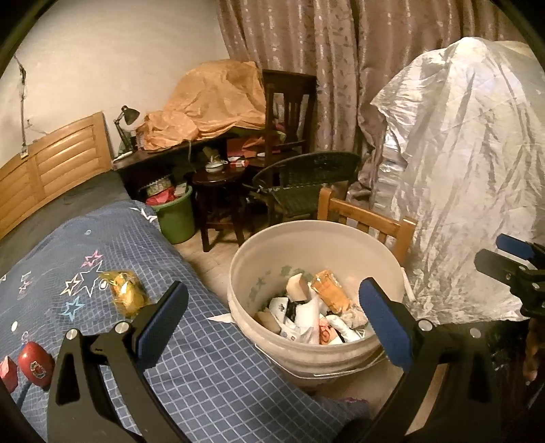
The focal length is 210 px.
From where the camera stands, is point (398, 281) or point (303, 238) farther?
point (303, 238)

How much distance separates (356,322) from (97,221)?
0.781 meters

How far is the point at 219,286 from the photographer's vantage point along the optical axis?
37.03 inches

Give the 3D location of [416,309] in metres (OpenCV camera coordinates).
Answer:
(0.390, 0.231, 0.444)

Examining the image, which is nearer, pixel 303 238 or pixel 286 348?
pixel 286 348

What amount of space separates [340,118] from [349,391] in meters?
1.182

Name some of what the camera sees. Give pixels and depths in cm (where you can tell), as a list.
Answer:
- green bin [175,218]: 114.8 cm
- white plastic bucket [341,361]: 17.8 cm
- orange cloth [211,102]: 120.1 cm
- yellow crinkled wrapper [127,292]: 22.7 cm
- blue checked quilt [211,375]: 16.7 cm
- dark round stool [218,191]

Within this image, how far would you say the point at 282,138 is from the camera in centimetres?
113.7

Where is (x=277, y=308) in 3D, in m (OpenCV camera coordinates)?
(0.006, 0.159, 0.375)

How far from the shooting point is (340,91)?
0.883 meters

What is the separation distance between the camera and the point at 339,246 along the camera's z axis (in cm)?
35.8

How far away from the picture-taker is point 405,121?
54.6 cm

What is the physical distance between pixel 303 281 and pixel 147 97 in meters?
1.895

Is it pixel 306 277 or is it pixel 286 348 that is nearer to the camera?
pixel 286 348

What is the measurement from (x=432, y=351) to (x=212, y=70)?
1.693 meters

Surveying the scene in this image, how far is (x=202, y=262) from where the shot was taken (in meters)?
1.081

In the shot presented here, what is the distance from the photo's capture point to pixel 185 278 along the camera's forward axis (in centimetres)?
30.6

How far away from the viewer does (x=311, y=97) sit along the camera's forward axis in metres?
1.046
